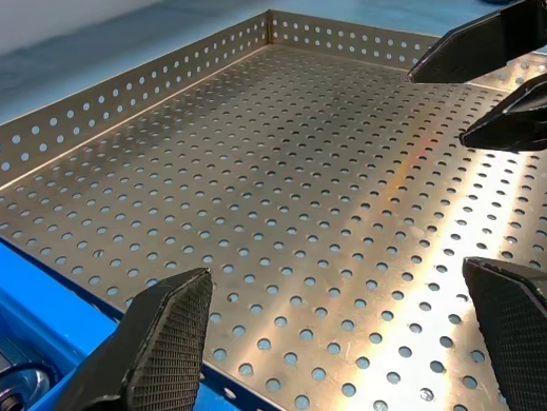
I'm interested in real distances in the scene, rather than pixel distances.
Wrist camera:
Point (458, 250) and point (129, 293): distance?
Roughly 20.9 cm in a straight line.
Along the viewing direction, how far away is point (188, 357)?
Roughly 8.5 cm from the viewpoint.
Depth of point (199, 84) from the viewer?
Somewhere near 48.7 cm.
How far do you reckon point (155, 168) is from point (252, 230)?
Straight line: 11.7 cm.
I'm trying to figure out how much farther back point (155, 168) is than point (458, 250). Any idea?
8.8 cm, approximately.
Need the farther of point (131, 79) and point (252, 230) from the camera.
Point (131, 79) is the farther one.
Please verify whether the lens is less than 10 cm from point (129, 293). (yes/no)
no
